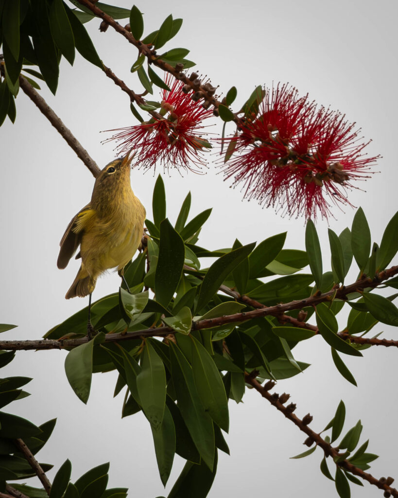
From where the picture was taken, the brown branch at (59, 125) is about 54 cm away.
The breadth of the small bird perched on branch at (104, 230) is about 5 cm.
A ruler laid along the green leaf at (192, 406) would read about 7 cm.
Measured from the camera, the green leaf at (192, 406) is 41 cm away.
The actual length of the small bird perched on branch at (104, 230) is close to 12 cm.
